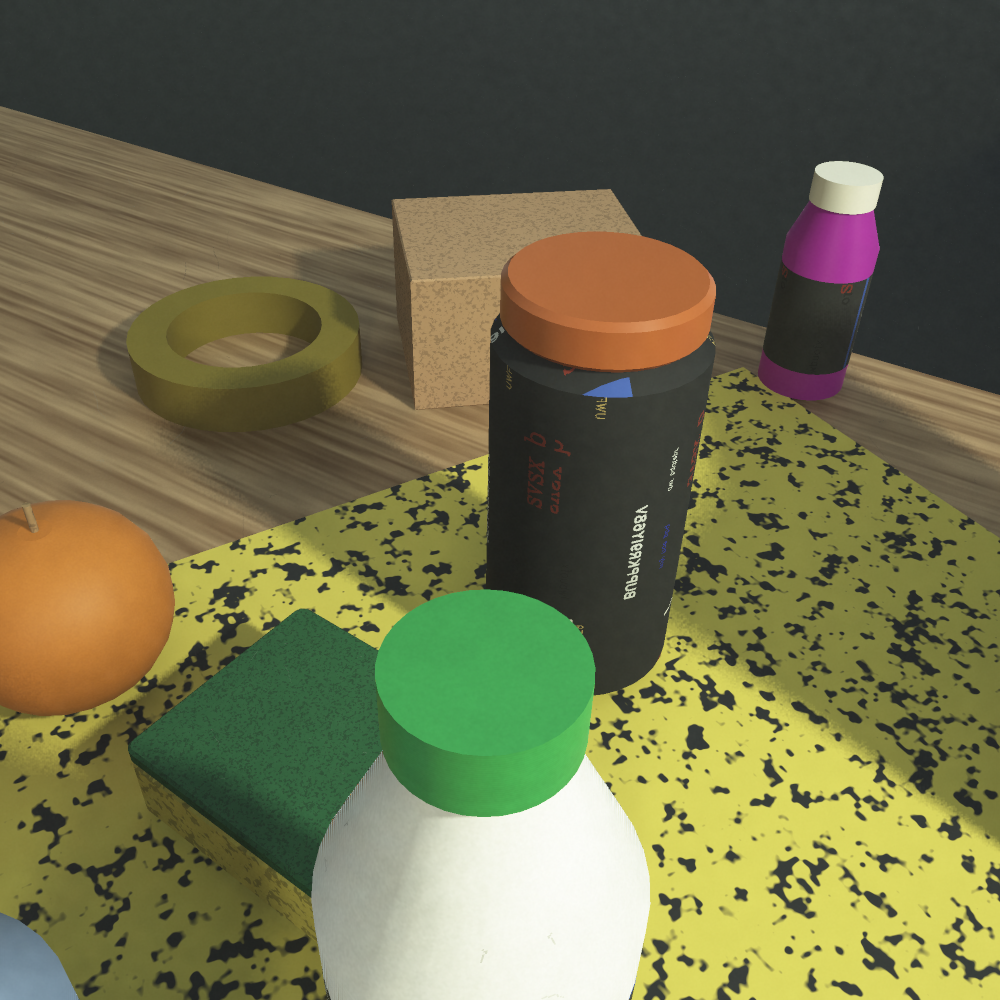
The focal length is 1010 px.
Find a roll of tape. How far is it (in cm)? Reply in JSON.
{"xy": [250, 387], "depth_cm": 46.3}
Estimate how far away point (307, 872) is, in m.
0.265
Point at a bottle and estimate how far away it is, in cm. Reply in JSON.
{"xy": [822, 284], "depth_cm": 46.8}
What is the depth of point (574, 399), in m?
0.273
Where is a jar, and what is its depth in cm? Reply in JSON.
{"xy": [597, 434], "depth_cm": 27.8}
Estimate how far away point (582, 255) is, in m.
0.292
